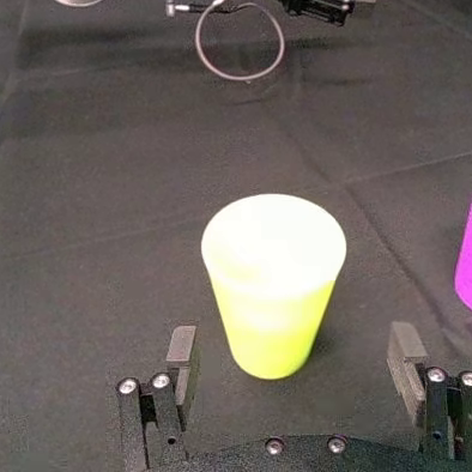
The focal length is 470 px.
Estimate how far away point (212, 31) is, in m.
0.597
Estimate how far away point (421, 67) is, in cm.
52.9
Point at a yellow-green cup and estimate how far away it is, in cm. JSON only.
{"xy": [273, 249], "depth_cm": 24.0}
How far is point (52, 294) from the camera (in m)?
0.286
